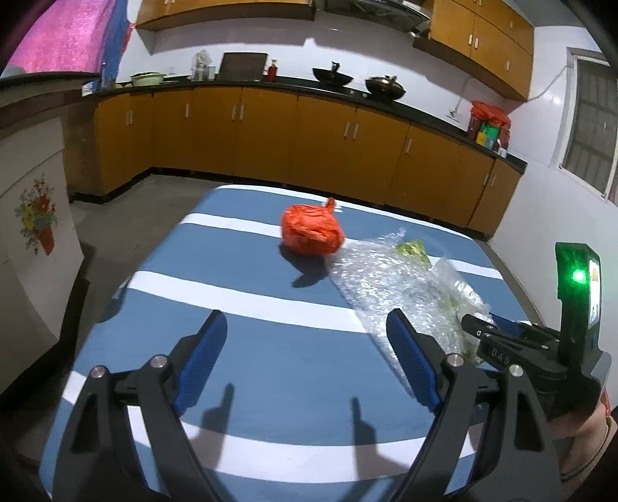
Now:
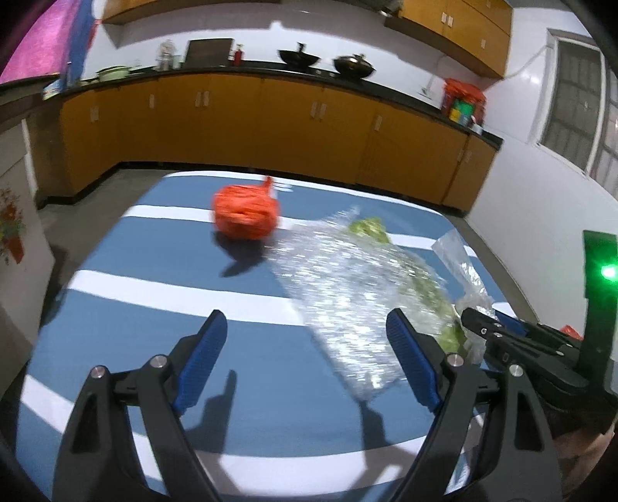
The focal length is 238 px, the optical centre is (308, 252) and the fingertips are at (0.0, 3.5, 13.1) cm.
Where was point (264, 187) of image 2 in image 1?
[327, 207]
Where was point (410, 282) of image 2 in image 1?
[448, 297]
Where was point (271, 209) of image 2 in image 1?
[339, 229]
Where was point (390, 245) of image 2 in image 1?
[430, 264]
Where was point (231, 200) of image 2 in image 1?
[301, 218]
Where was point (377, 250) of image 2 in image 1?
[422, 268]
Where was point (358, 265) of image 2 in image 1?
[409, 280]
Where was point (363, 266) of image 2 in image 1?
[413, 282]
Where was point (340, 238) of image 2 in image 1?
[391, 257]
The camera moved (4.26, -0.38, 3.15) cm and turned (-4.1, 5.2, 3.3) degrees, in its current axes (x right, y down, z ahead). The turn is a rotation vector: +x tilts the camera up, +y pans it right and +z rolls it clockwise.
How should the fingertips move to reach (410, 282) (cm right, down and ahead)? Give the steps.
Same point in image 1: (448, 297)
Lens distortion: too large to triangulate
Estimated depth: about 22.1 cm
Right of the camera: about 10.3 cm
Down from the camera: about 2.9 cm
From the fingertips = (right, down, depth) - fingertips = (10.3, 2.9, 22.1) - (0.0, 3.5, 13.1) = (10.3, -0.6, 9.0) cm
Would closing now pinch that exact spot? no
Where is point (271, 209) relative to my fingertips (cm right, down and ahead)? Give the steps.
Same point in image 1: (339, 229)
Lens distortion: small
With the camera's turn undone = (339, 229) rotated by (4.1, -5.2, -3.3) degrees = (316, 211)
Shift in x = 316 - 271 = 45 px
Pixels from centre = 316 - 308 = 8 px
Depth = (focal length * move right - pixels from centre * move ahead) / shift = (238 * 4.26 - 8 * 3.15) / 45 = (1013.88 - 25.2) / 45 = 988.68 / 45 = 22.0 cm
Right of the camera = (x - centre x) * depth / focal length = (271 - 308) * 22.0 / 238 = -3.4 cm
Down from the camera = (y - centre y) * depth / focal length = (209 - 252) * 22.0 / 238 = -4.0 cm
From the fingertips = (right, down, depth) - fingertips = (-3.4, -4.0, 22.0) - (0.0, 3.5, 13.1) = (-3.4, -7.5, 8.9) cm
Would closing now pinch that exact spot? no
